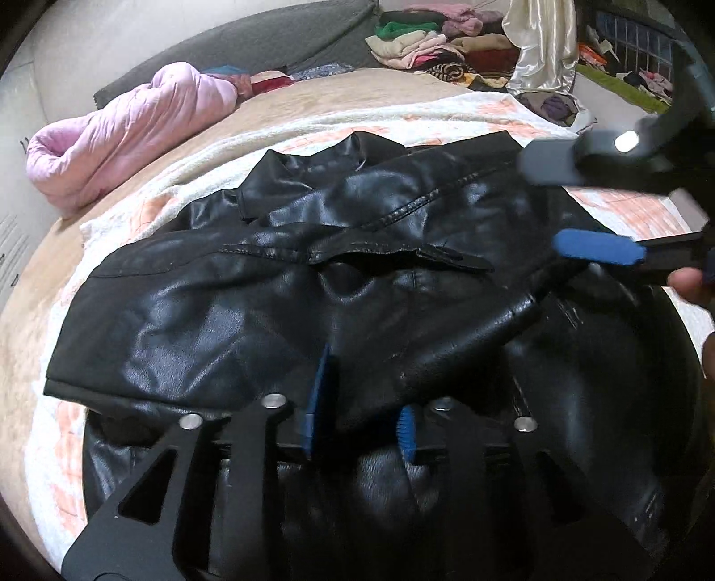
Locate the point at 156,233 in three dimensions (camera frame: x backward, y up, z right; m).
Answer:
(-0.230, 0.054, -0.210)

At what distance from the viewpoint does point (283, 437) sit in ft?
0.22

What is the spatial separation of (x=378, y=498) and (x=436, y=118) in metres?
0.55

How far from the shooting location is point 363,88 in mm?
781

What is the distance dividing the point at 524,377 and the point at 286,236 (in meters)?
0.15

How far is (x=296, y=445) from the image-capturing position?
62mm

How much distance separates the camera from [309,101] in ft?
2.39

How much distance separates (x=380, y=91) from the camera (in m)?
0.71

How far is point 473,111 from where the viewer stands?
49.3cm

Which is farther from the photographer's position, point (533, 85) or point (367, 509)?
point (533, 85)

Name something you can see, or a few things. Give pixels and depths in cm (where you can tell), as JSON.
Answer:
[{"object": "pink puffy quilt", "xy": [125, 135]}, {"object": "grey headboard cushion", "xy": [267, 40]}, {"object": "black leather jacket", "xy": [313, 277], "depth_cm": 14.5}]

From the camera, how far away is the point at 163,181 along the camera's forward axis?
380mm

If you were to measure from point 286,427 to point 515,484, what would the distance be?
6.4cm

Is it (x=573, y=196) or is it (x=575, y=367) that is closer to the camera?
(x=575, y=367)

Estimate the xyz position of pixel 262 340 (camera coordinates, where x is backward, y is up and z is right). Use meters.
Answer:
(-0.117, -0.025, -0.042)

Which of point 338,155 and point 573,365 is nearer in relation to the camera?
point 573,365

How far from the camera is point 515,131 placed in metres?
0.38

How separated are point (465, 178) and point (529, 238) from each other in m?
0.07
